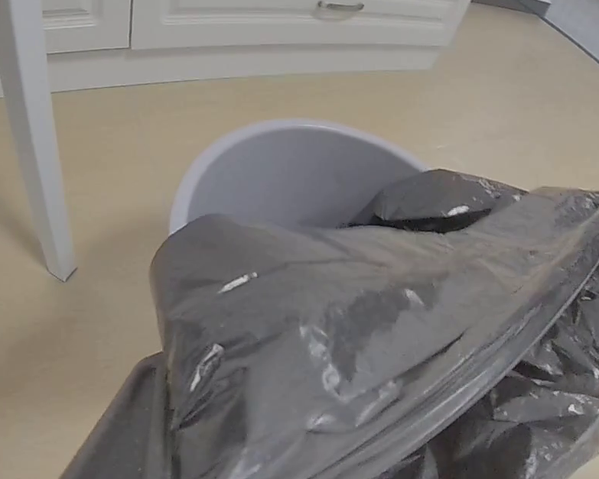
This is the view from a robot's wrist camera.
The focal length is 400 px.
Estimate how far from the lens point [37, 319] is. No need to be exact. 14 inches.
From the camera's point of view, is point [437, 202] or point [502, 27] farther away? Point [502, 27].
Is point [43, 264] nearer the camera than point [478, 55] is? Yes.
